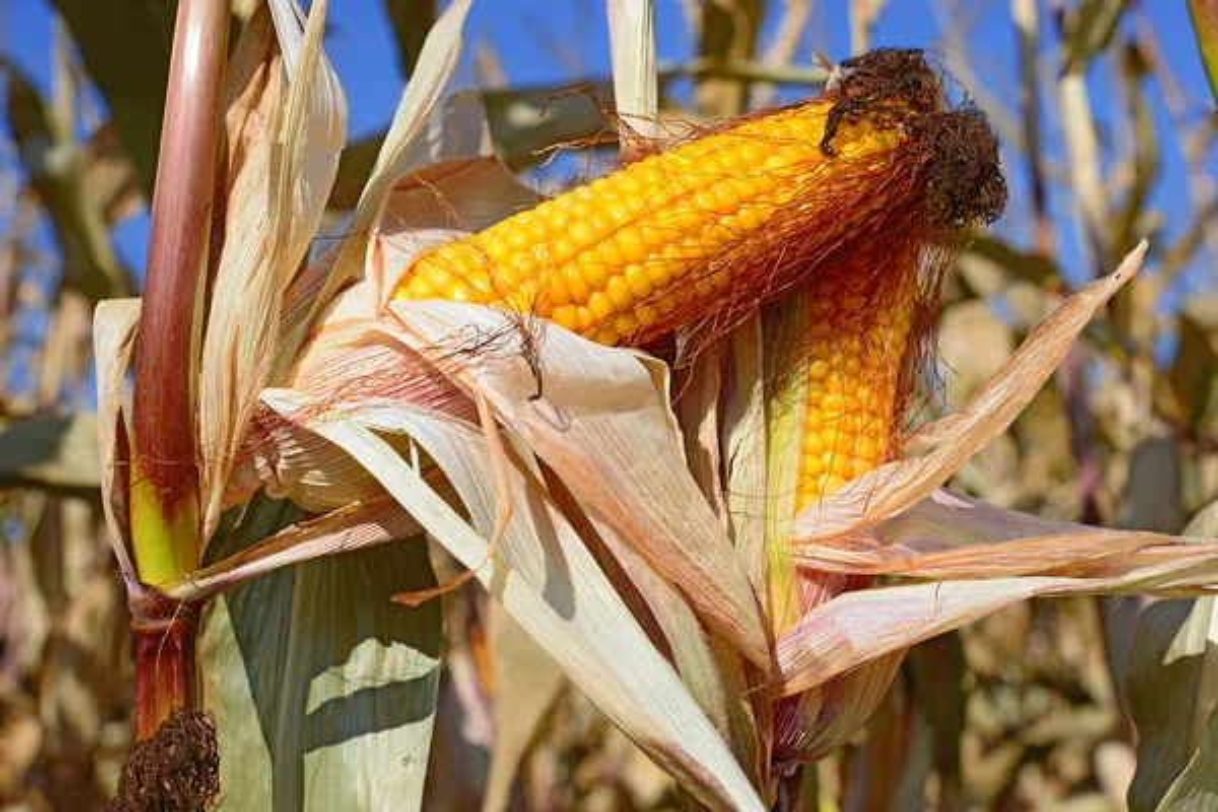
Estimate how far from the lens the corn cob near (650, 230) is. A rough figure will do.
The depth is 53 centimetres.

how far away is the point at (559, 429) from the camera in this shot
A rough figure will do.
50 centimetres or so.

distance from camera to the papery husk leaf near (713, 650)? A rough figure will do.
The depth is 52 centimetres.

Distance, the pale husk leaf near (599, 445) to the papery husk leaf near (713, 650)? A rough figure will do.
7 centimetres

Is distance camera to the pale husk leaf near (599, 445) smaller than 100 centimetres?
Yes

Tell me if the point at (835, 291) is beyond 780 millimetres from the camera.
No

